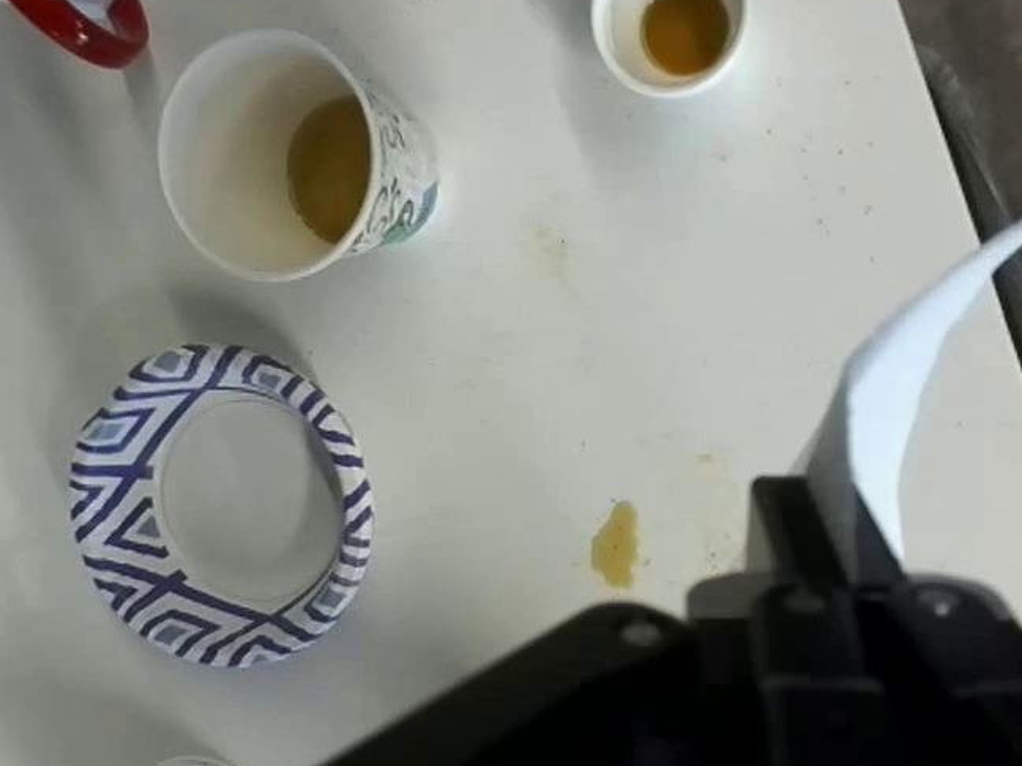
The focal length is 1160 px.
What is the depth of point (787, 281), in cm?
49.4
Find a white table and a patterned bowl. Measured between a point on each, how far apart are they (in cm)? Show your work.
White table: pixel (518, 399), depth ≈ 52.8 cm
Patterned bowl: pixel (220, 505), depth ≈ 56.1 cm
Difference in the image plane ≈ 15.5 cm
Depth difference = 56.1 − 52.8 = 3.3 cm
Straight-line distance = √(difference in the image plane² + depth difference²) = √(15.5² + 3.3²) = 15.8 cm
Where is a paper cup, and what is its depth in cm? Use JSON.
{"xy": [290, 161], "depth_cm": 49.8}
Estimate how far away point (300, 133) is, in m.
0.495
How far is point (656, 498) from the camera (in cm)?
52.3
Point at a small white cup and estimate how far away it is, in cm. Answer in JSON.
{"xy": [671, 11], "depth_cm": 48.0}
